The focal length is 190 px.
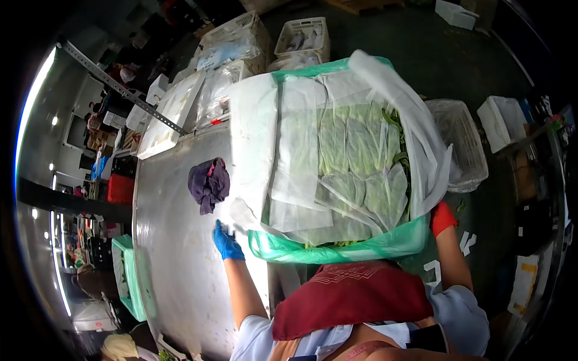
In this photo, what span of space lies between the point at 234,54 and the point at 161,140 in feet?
2.345

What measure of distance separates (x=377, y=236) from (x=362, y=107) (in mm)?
341

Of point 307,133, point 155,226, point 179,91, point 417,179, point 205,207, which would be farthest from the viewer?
point 179,91

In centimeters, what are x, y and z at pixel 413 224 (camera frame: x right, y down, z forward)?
(27.6, 10.7, 37.1)

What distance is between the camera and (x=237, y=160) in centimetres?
58.0

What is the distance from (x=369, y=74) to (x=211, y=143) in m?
0.661

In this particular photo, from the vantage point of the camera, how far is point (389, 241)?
382mm

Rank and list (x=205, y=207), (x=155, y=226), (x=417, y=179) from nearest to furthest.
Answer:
(x=417, y=179) < (x=205, y=207) < (x=155, y=226)

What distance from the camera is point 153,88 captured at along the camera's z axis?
1794 mm

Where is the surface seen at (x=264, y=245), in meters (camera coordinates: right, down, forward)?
(-0.089, 0.176, 0.474)

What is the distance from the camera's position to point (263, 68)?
1180mm

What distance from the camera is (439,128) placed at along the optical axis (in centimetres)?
113.6

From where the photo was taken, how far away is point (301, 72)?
0.521m

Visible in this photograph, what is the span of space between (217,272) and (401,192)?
0.684 meters

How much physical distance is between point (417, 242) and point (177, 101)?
4.165ft

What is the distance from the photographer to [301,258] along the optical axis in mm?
439

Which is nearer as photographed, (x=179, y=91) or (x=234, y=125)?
(x=234, y=125)

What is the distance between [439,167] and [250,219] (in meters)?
0.550

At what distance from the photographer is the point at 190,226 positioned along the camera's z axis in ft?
2.265

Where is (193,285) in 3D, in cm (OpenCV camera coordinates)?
(-47.6, 47.9, 64.2)

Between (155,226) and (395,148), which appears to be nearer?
(395,148)

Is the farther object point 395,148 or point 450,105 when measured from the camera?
point 450,105

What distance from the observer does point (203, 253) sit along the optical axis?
641 mm
